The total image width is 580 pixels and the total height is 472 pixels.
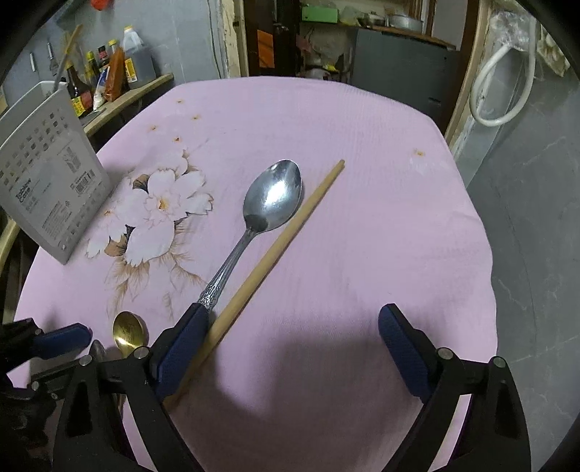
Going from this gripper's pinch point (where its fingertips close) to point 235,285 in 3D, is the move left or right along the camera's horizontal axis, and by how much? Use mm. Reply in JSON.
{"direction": "left", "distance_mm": 33}

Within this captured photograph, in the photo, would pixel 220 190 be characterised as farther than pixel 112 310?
Yes

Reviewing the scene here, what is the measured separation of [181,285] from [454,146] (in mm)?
793

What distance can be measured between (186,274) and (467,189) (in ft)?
2.85

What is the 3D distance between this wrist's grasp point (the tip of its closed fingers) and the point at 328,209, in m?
0.07

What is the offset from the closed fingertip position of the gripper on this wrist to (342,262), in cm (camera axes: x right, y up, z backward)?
(3.0, 2.6, -0.3)

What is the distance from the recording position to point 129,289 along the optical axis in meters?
0.12

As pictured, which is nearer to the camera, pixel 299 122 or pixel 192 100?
pixel 299 122

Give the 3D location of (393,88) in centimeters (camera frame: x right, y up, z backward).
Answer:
(43.3, 66.8, -70.1)

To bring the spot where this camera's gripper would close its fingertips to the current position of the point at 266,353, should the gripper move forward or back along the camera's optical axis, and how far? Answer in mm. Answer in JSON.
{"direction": "back", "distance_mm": 24}

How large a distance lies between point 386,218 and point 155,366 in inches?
6.35

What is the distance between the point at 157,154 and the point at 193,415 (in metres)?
0.24

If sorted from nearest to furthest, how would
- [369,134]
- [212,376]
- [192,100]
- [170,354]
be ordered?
1. [170,354]
2. [212,376]
3. [369,134]
4. [192,100]

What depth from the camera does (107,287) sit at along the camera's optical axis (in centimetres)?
12.2

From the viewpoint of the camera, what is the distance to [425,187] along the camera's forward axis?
0.17 meters

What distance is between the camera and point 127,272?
0.13 metres

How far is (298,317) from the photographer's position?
115 millimetres

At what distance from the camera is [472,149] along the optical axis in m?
0.49

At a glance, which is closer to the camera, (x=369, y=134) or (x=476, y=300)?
(x=476, y=300)

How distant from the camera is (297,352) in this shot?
106 mm

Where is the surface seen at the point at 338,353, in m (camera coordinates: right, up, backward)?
(0.024, -0.056, -0.104)

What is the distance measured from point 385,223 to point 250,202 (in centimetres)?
9.5

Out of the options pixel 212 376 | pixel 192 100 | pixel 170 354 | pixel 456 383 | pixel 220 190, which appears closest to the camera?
pixel 456 383

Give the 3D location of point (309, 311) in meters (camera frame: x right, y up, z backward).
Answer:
(0.010, -0.036, -0.117)

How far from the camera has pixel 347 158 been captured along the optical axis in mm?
187

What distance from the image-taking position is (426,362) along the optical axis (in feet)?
0.20

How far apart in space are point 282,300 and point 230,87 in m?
0.33
